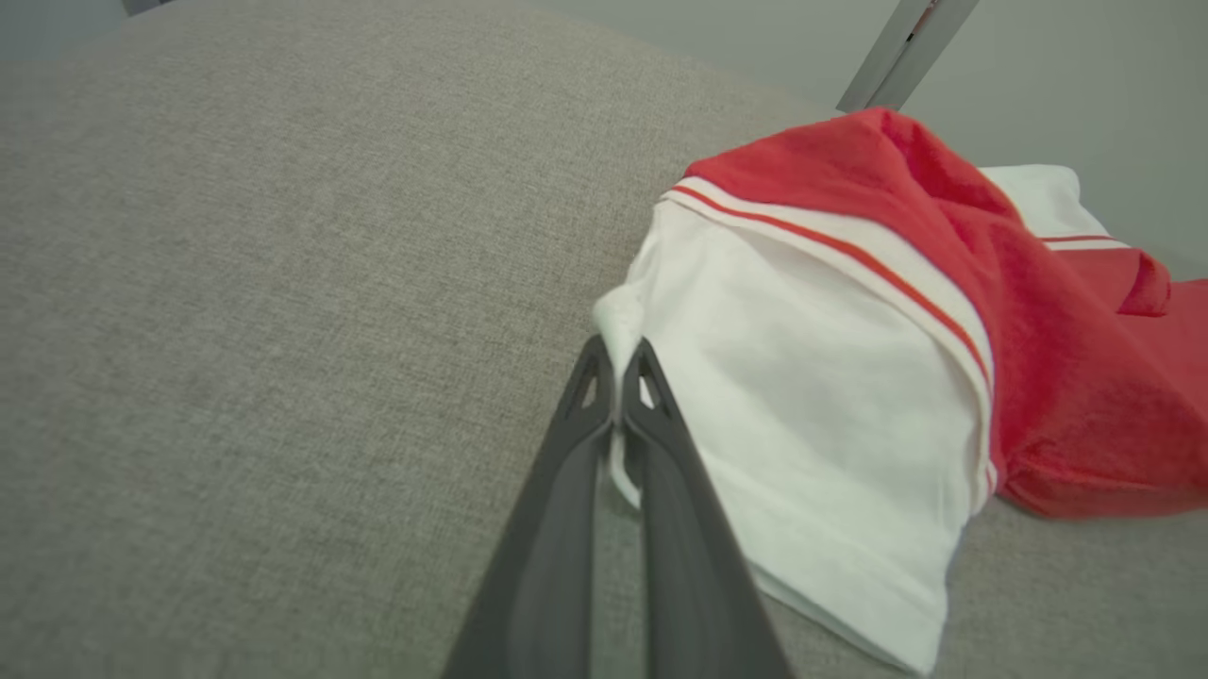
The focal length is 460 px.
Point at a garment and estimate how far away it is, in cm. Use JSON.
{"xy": [929, 356], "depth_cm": 11.7}
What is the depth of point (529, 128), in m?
0.201
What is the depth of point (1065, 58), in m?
0.494
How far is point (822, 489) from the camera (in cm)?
12.0
